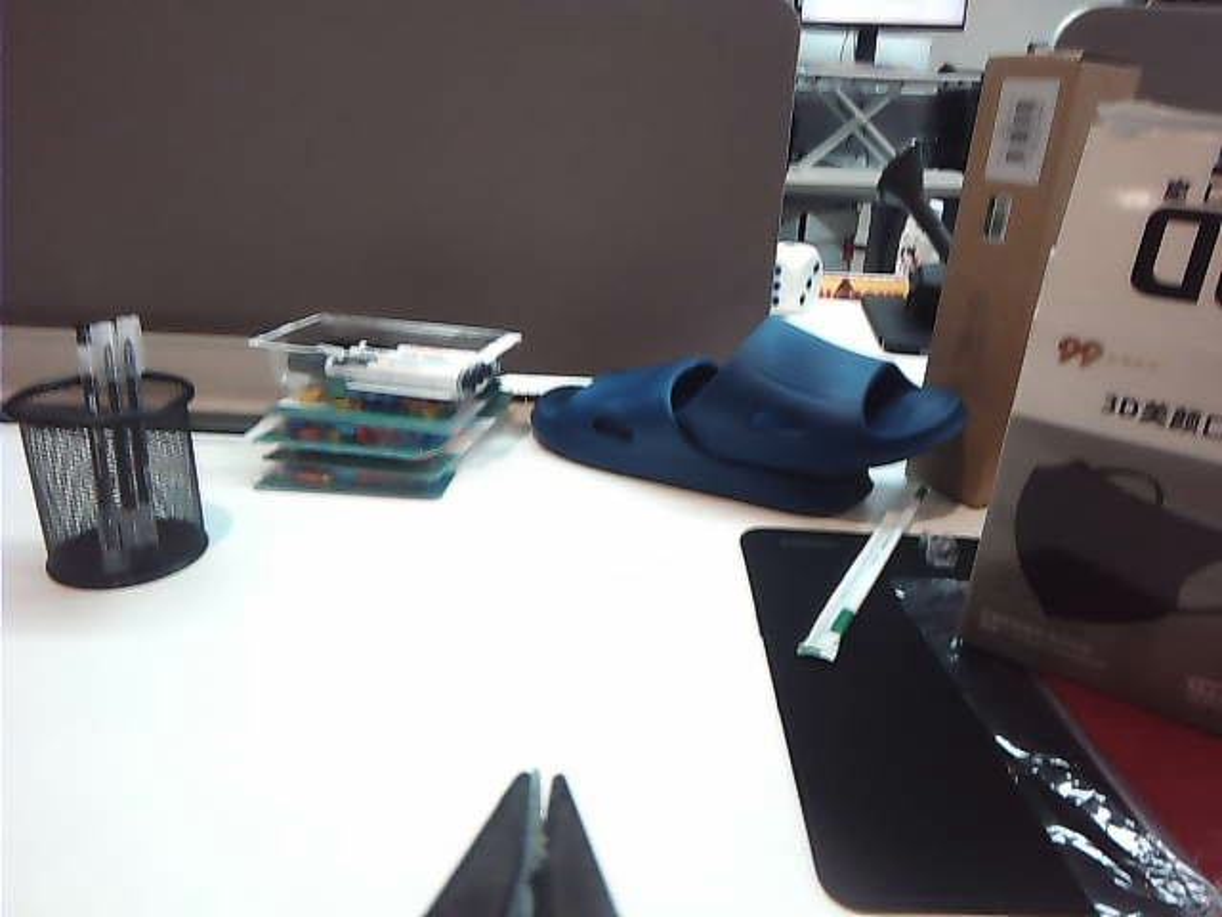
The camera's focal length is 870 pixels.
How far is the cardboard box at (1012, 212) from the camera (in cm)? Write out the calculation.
Real span ≈ 29.0 cm
Opposite edges: (917, 478), (1069, 53)
Span in pixels = √((1069 - 917)² + (478 - 53)²) = 451 px
Distance = focal length · real span / span in pixels = 870 · 29.0 / 451 = 55.9 cm
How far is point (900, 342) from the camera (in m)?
1.023
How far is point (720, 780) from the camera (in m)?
0.356
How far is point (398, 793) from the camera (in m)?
0.342
